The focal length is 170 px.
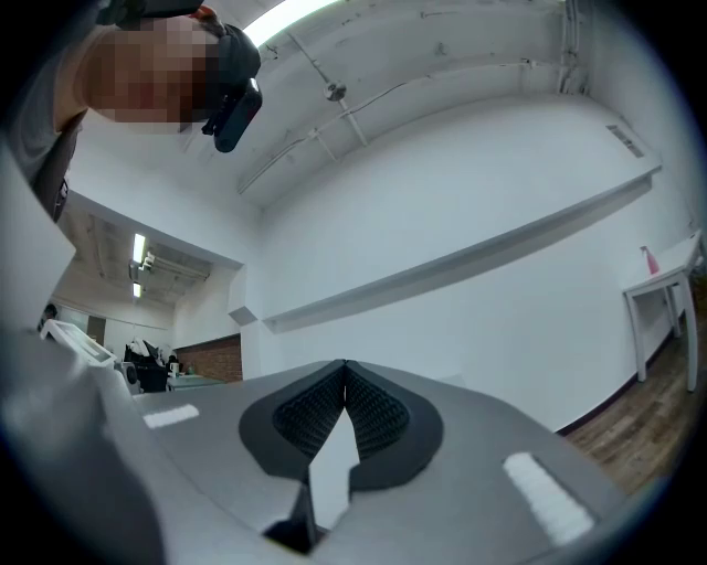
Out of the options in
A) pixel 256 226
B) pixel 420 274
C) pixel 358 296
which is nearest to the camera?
pixel 420 274

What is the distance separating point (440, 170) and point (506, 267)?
86.6 centimetres

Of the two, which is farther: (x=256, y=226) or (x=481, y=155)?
(x=256, y=226)

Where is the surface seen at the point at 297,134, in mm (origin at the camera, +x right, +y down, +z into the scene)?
(-580, -1571, 1425)

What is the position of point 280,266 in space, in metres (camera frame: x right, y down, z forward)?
(-0.738, -0.128, 1.648)

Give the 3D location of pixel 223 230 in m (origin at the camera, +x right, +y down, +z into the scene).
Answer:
(-1.418, -0.543, 1.553)

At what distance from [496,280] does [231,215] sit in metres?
2.61

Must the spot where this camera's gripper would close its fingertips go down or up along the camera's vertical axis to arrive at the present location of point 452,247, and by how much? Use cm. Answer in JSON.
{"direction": "up", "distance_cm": 24.4}

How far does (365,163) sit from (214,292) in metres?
3.10

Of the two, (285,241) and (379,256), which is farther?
(285,241)

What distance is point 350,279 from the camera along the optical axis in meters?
1.21

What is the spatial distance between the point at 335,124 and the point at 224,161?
1429mm

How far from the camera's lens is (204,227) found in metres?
1.35

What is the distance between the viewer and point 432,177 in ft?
3.60

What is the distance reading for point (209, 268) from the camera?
9.597 feet

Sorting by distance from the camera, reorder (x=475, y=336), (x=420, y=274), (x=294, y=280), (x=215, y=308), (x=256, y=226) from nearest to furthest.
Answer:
(x=475, y=336) → (x=420, y=274) → (x=294, y=280) → (x=256, y=226) → (x=215, y=308)

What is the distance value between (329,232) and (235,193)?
1.54 meters

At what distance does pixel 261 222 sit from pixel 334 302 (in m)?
1.63

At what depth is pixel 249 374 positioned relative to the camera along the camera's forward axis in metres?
1.44

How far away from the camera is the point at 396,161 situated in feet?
4.27

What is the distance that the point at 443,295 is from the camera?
1020 millimetres

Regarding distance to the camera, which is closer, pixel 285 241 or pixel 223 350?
pixel 285 241

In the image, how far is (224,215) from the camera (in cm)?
159.5

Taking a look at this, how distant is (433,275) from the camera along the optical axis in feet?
3.56

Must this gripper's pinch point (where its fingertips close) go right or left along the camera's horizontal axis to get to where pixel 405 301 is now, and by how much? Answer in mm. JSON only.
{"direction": "right", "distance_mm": 390}

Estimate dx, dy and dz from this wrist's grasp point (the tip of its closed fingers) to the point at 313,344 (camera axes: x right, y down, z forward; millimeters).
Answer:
(-330, 533, 1294)

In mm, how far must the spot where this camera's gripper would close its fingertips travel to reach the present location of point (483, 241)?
1117
